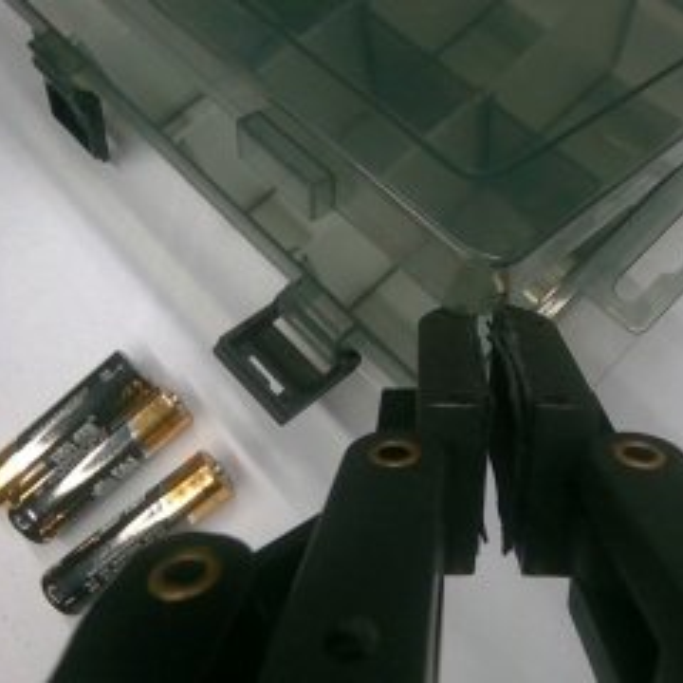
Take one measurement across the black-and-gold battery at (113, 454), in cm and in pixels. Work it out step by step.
Physical size ~ 5.0 cm
Edges: (20, 529), (180, 401)
Size in the image = sqrt((180 - 20)**2 + (529 - 401)**2) = 205 px
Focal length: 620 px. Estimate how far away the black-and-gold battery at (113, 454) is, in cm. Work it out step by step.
Depth = focal length * physical size / size in the image = 620 * 5.0 / 205 = 15.1 cm
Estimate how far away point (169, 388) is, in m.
0.178
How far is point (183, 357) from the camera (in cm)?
18.1
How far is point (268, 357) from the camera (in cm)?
14.9
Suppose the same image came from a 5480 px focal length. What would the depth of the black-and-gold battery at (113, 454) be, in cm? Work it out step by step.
Depth = focal length * physical size / size in the image = 5480 * 5.0 / 205 = 133.7 cm
